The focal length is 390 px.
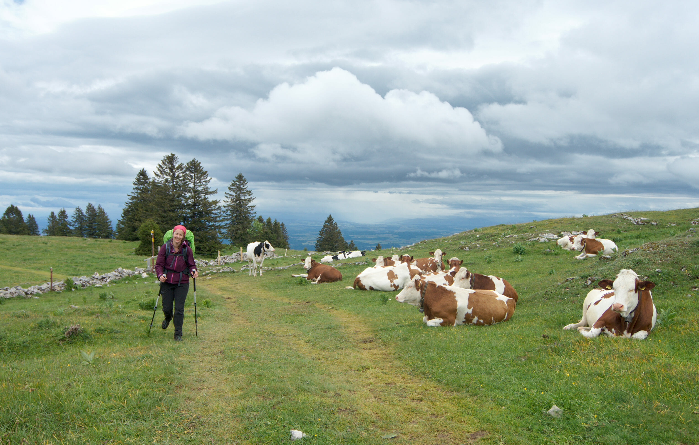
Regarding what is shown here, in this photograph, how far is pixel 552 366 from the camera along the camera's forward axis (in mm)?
7347

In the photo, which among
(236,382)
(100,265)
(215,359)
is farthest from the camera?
(100,265)

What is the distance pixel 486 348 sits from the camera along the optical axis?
8.93 m

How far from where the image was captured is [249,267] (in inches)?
1211

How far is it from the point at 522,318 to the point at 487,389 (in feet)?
18.4

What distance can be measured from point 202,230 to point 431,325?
43.8 metres

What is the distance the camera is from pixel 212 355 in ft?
29.1

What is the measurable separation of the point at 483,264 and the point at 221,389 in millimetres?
20145

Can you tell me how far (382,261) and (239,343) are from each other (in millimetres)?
15872

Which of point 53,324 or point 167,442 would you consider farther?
point 53,324

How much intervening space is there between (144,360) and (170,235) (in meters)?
3.39

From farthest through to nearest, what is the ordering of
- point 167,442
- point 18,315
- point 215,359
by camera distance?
point 18,315
point 215,359
point 167,442

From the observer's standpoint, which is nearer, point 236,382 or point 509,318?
point 236,382

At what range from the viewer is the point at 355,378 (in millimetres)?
7853

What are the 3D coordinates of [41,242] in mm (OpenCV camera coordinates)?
(-38146, 2476, 48536)

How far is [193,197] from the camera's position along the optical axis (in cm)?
5023

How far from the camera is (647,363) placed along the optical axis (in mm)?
6686

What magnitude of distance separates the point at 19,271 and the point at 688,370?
36.8 meters

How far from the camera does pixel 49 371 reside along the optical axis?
662cm

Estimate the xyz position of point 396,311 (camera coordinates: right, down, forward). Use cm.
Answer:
(173, 328, 1431)

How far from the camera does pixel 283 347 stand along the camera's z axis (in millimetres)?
10029

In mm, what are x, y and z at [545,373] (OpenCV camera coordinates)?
(3567, 2746, 7090)

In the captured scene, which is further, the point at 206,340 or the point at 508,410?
the point at 206,340
